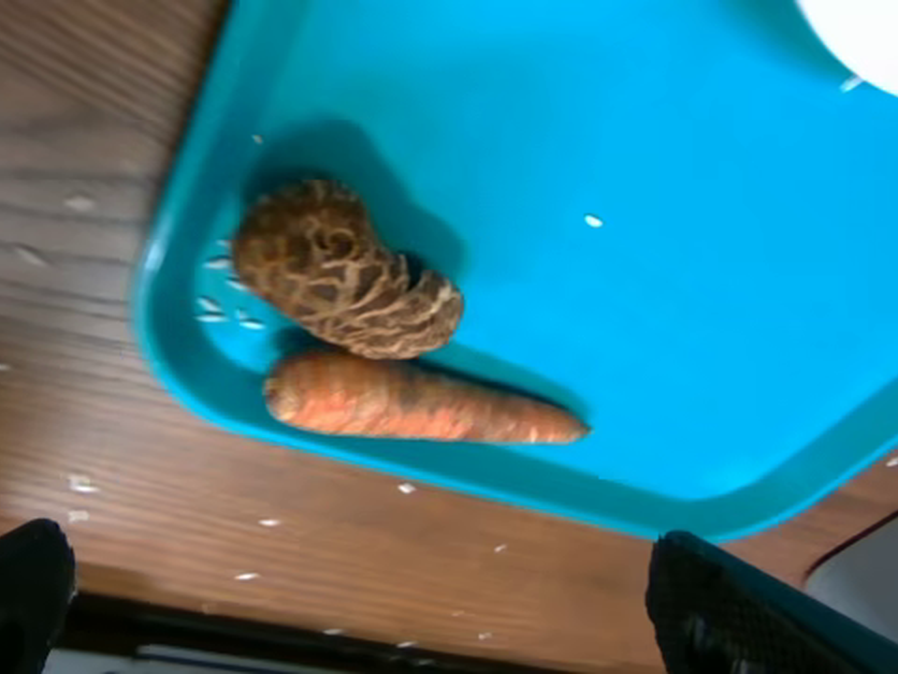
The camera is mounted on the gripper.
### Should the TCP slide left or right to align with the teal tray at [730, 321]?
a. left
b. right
b

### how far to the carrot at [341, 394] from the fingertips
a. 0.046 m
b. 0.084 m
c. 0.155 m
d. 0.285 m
b

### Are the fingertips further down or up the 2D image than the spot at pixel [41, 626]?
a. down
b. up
b

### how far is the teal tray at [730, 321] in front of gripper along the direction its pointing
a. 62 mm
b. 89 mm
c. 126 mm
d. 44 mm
c

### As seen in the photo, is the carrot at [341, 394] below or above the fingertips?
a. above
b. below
a

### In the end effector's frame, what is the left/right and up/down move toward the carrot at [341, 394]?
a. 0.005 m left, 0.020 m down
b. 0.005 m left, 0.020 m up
a

